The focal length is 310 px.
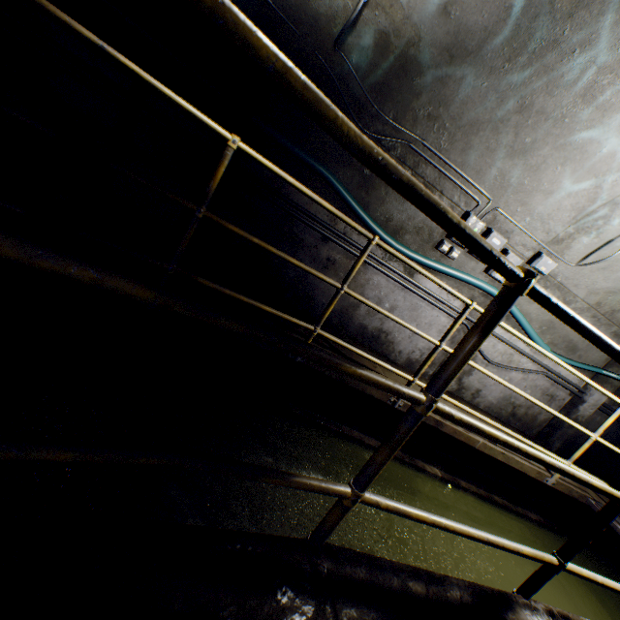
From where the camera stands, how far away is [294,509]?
259 centimetres

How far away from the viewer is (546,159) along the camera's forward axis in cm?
354

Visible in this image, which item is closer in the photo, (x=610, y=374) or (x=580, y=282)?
(x=580, y=282)

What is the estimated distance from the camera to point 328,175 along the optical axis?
11.6ft

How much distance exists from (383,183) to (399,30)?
1405mm

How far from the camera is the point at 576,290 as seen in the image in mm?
4551

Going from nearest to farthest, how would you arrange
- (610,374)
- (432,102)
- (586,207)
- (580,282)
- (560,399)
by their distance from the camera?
(432,102) → (586,207) → (580,282) → (610,374) → (560,399)

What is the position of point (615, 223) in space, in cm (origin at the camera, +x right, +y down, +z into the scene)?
(382, -108, 387)

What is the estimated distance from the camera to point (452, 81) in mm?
3174

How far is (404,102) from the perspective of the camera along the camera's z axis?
3.33 meters

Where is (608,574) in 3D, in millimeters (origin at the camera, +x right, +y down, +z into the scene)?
(4410, 3910, 4574)

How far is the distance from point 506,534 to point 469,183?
179 inches

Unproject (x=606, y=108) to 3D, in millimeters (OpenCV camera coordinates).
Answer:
(2888, -1965, 3016)

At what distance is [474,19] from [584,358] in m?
5.10

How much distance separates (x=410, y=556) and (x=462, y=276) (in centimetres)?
328

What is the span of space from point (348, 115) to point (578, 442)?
681 centimetres

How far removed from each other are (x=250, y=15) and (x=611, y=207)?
4.51 metres

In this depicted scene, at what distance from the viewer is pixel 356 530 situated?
275cm

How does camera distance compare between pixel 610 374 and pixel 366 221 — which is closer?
pixel 366 221

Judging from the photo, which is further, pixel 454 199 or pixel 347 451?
pixel 454 199

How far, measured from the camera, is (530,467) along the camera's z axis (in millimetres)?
3842

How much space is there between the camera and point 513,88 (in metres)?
3.11

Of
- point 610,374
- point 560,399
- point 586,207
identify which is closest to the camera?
point 586,207
